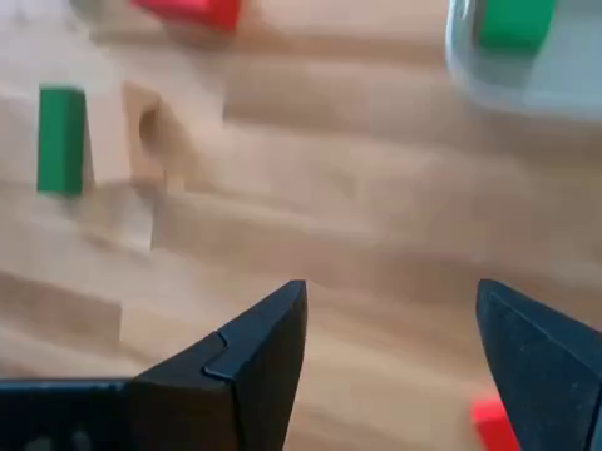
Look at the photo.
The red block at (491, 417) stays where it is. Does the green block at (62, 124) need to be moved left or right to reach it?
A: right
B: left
A

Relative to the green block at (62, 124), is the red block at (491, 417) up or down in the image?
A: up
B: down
B

